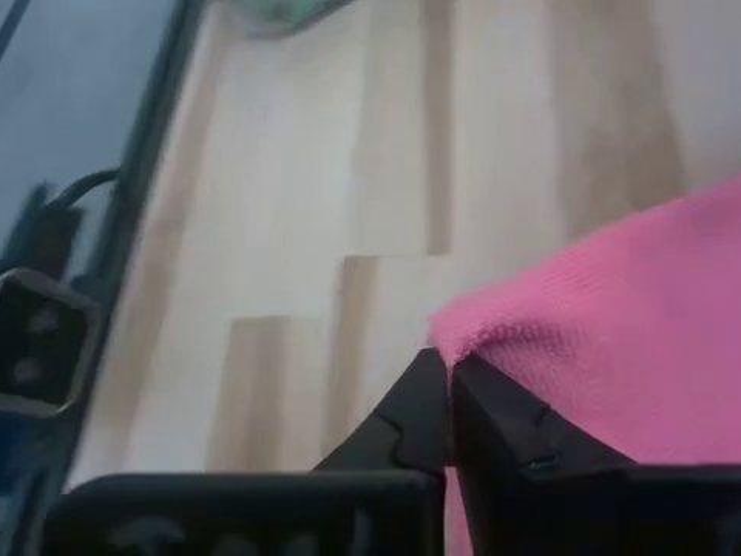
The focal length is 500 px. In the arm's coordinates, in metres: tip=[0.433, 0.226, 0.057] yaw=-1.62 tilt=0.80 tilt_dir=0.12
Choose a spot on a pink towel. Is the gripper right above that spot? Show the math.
Pink towel: at (692, 331)
Going straight down, the gripper lands at: (457, 416)
Error right in the image ≈ 0.078 m
Error up in the image ≈ 0.025 m
Image right, in the arm's axes = (cos(yaw), sin(yaw)) = (cos(-1.62), sin(-1.62)) = (-0.049, -0.999)
Image up, in the arm's axes = (-sin(yaw), cos(yaw)) = (0.999, -0.049)
Move = error right * image right + error up * image up = 0.078 * (-0.049, -0.999) + 0.025 * (0.999, -0.049) = (0.021, -0.079) m
New position = tip + move = (0.433, 0.226) + (0.021, -0.079) = (0.454, 0.147) m
Length of the move = sqrt(0.021^2 + (-0.079)^2) = 0.082 m
Lined up (within 0.02 m)? 0.082 >= 0.02, so no
